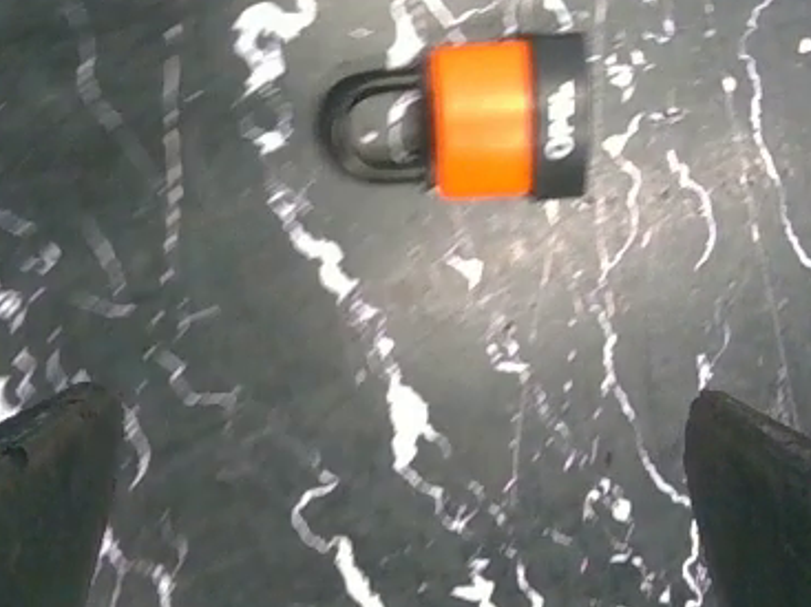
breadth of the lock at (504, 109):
42 millimeters
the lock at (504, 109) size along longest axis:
76 millimeters
